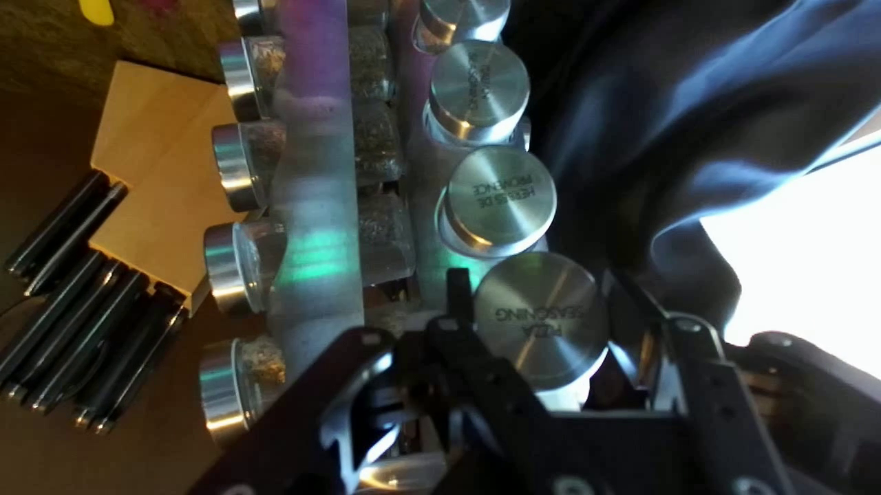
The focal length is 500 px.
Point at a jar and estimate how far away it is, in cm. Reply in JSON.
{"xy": [540, 319], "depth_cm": 14.9}
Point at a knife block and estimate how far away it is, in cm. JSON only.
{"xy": [159, 171], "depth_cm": 45.4}
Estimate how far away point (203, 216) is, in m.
0.455
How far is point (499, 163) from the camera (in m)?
0.178
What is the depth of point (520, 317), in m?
0.149
